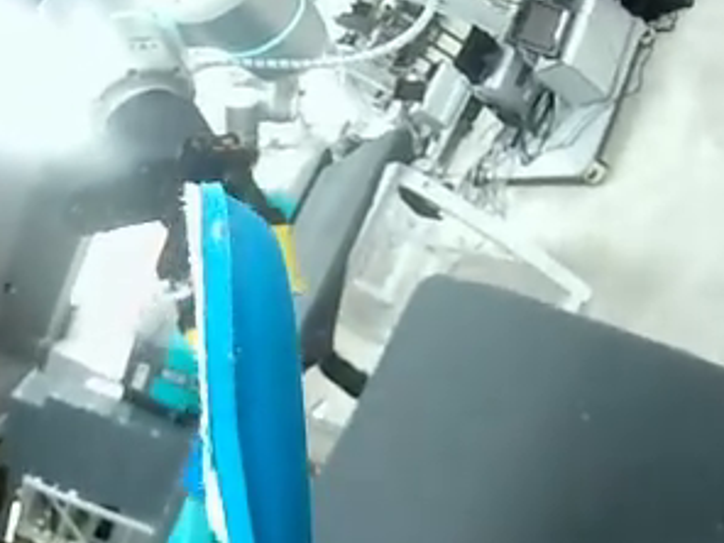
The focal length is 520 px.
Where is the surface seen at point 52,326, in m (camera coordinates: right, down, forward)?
(-3.352, 0.460, 4.915)

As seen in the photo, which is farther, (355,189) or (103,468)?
(103,468)

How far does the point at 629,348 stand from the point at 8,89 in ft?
12.378

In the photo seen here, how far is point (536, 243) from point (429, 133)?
171.4 centimetres

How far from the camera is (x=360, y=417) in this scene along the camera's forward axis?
636mm

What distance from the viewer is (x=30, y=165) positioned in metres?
3.934

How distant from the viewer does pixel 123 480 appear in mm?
1569

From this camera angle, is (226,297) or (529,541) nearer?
(226,297)

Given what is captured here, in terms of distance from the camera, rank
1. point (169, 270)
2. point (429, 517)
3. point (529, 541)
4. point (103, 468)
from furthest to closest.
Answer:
point (103, 468)
point (429, 517)
point (169, 270)
point (529, 541)

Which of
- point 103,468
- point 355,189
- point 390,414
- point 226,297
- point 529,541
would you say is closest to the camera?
point 226,297

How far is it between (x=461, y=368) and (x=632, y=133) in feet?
4.894

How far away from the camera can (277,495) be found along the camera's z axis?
0.071 m

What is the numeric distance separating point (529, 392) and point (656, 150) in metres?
1.406

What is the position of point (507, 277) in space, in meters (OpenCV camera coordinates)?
(0.530, 0.005, 1.845)

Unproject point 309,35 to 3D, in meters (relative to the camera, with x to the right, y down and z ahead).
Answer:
(-0.040, -0.223, 0.446)

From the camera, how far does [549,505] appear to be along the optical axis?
0.289m

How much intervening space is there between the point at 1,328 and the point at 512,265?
516.1 cm

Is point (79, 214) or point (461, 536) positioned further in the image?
point (461, 536)

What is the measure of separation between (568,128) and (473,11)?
1.844 ft

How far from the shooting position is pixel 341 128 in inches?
197.87

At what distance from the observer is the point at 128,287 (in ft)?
17.203

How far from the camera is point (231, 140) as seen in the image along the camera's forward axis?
293mm

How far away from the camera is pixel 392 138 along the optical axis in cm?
126.5
